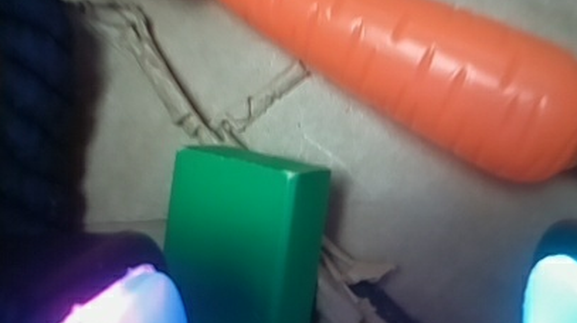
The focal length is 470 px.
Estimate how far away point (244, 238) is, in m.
0.086
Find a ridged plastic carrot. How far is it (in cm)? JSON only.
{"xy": [496, 94], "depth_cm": 8.6}
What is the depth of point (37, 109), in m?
0.102
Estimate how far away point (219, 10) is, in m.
0.120
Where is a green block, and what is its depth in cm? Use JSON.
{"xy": [247, 210], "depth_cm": 8.7}
